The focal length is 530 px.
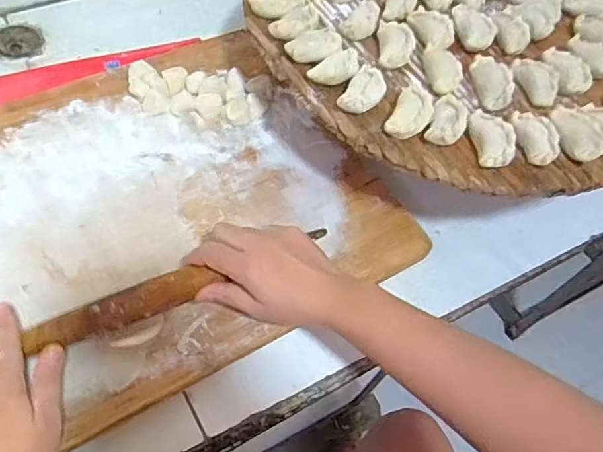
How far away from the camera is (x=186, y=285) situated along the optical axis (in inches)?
16.69

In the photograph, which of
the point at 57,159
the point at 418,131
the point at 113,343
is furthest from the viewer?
the point at 57,159

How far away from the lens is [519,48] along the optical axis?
557 millimetres

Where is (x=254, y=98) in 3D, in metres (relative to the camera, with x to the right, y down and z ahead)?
(-0.055, -0.140, 0.589)

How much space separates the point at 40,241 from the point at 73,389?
14.5cm

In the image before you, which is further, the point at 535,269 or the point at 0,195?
the point at 535,269

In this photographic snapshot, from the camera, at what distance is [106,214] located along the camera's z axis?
0.487 meters

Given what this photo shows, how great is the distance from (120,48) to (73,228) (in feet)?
0.993

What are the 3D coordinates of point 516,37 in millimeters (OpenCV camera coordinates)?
(208, -184, 559)

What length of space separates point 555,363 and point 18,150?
1.494 m

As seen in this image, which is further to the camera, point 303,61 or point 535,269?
point 535,269

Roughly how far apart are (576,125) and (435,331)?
23.0 cm

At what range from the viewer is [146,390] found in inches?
16.01

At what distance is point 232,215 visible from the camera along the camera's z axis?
1.693 feet

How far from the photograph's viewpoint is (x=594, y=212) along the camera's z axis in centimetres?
62.1

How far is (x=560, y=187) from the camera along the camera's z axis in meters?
0.470

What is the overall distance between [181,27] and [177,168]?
273mm

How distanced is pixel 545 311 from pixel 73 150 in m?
1.104

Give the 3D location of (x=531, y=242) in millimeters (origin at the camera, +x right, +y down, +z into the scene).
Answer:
(240, 19, 591)

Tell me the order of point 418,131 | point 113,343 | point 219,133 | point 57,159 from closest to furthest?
point 113,343 < point 418,131 < point 57,159 < point 219,133

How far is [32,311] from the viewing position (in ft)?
1.393

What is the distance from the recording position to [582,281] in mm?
1119

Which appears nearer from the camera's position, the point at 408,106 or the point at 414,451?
the point at 408,106
